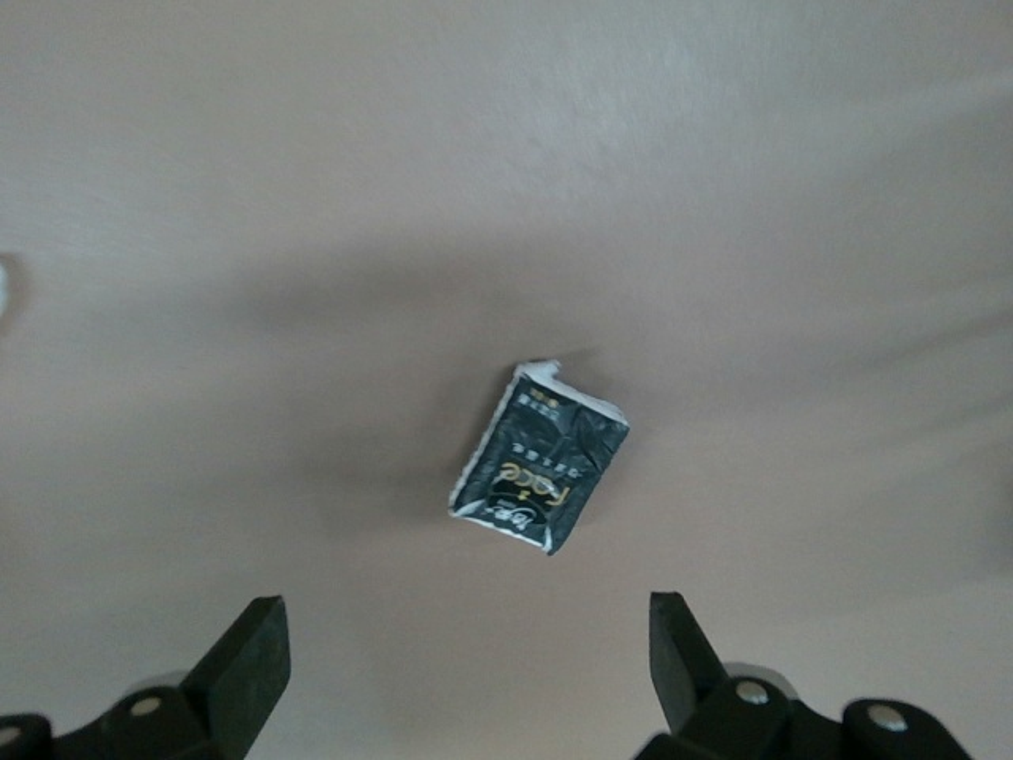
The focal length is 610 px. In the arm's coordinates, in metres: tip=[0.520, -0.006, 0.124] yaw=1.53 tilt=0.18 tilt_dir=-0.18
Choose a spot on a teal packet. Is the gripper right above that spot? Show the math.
Teal packet: at (554, 436)
Where the gripper would land: (489, 447)
Error right in the image ≈ 0.029 m
Error up in the image ≈ 0.005 m
Image right, in the arm's axes = (cos(yaw), sin(yaw)) = (cos(1.53), sin(1.53)) = (0.041, 0.999)
Image up, in the arm's axes = (-sin(yaw), cos(yaw)) = (-0.999, 0.041)
Move = error right × image right + error up × image up = 0.029 × (0.041, 0.999) + 0.005 × (-0.999, 0.041) = (-0.004, 0.029) m
Goal = tip + move = (0.520, -0.006) + (-0.004, 0.029) = (0.516, 0.023) m
Distance to move = √((-0.004)² + 0.029²) = 0.029 m
Lined up (within 0.02 m)? 0.029 ≥ 0.02, so no
